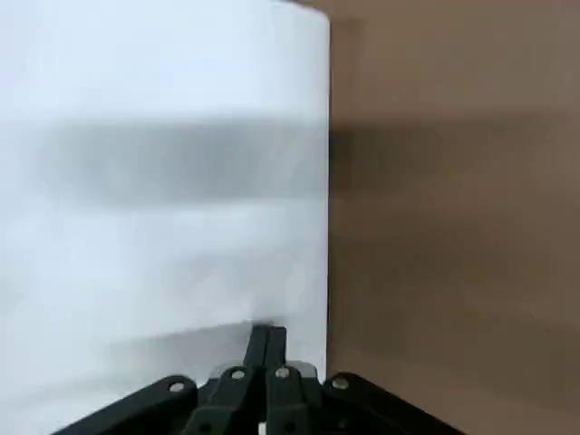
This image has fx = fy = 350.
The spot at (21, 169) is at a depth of 120 mm.
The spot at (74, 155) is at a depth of 124 mm.
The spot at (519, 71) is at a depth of 116 mm.
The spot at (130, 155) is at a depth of 129 mm.
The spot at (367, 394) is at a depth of 97 mm.
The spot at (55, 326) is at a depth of 129 mm.
